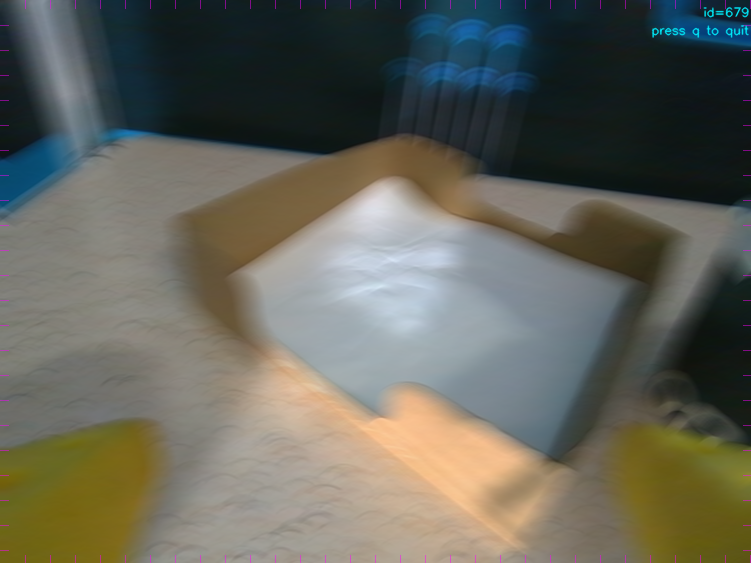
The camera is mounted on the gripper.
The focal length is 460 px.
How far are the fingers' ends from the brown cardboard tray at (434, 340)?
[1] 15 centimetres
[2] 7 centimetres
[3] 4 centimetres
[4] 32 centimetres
1
